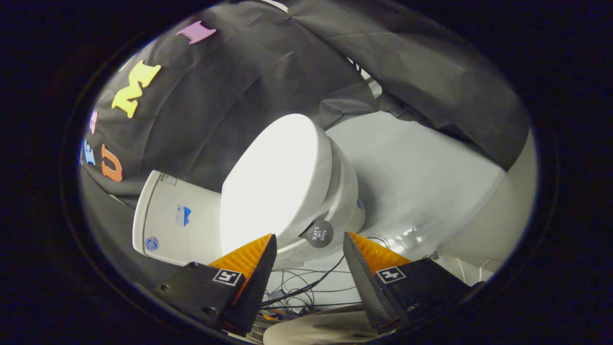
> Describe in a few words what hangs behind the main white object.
black fabric with colourful letters
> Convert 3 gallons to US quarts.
12 quarts
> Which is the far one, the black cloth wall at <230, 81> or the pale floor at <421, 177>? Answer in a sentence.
The black cloth wall is the more distant one.
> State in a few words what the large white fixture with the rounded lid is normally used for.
disposing of human waste
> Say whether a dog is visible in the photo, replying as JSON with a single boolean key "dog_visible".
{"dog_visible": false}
